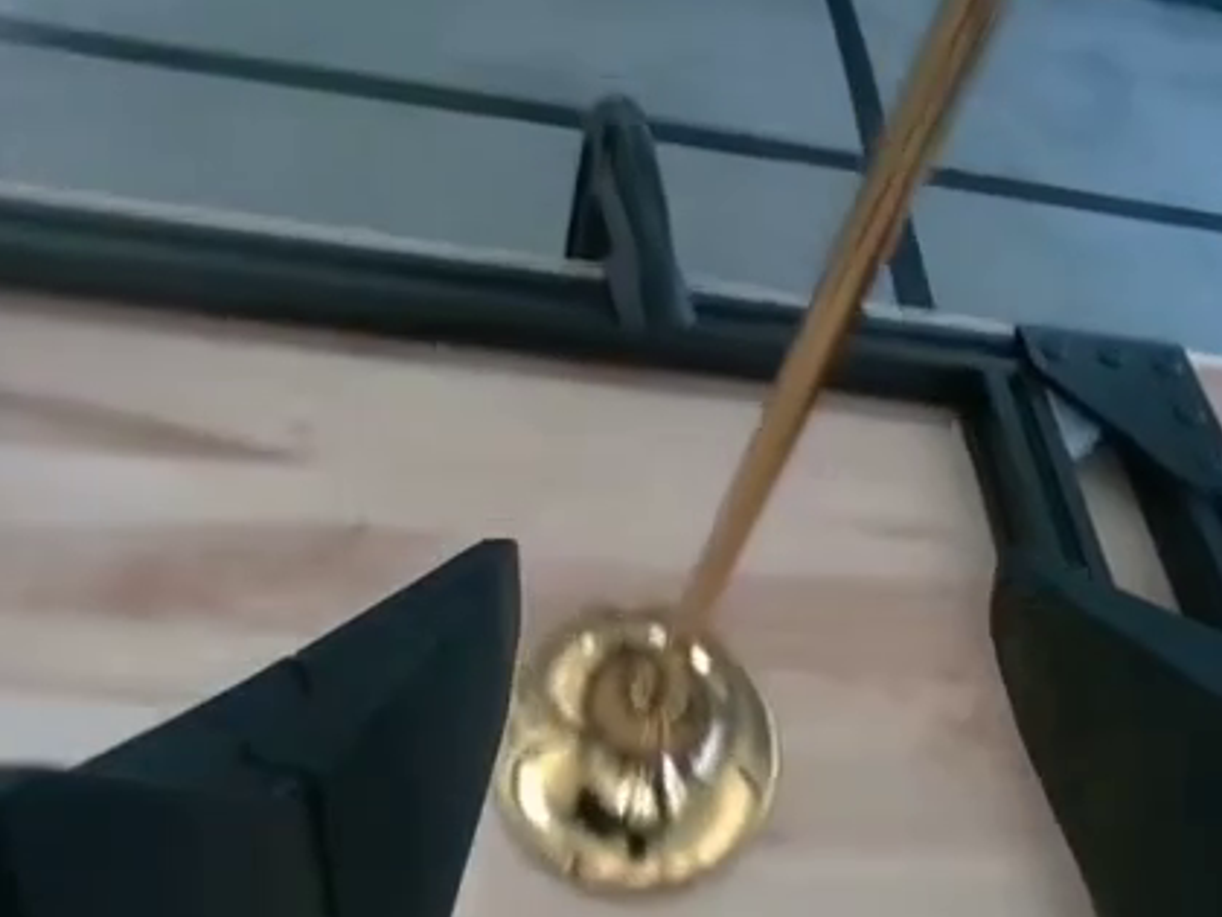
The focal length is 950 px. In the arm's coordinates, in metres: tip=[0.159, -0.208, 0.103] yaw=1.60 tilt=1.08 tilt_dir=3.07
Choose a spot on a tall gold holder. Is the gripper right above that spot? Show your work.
Tall gold holder: at (685, 679)
Going straight down, the gripper lands at: (618, 874)
Error right in the picture ≈ 0.014 m
Error up in the picture ≈ 0.045 m
Picture right, in the arm's axes = (cos(yaw), sin(yaw)) = (cos(1.60), sin(1.60)) = (-0.029, 1.000)
Picture up, in the arm's axes = (-sin(yaw), cos(yaw)) = (-1.000, -0.029)
Move = error right × picture right + error up × picture up = 0.014 × (-0.029, 1.000) + 0.045 × (-1.000, -0.029) = (-0.045, 0.013) m
New position = tip + move = (0.159, -0.208) + (-0.045, 0.013) = (0.114, -0.195) m
Distance to move = √((-0.045)² + 0.013²) = 0.047 m
Lined up (within 0.02 m)? 0.047 ≥ 0.02, so no
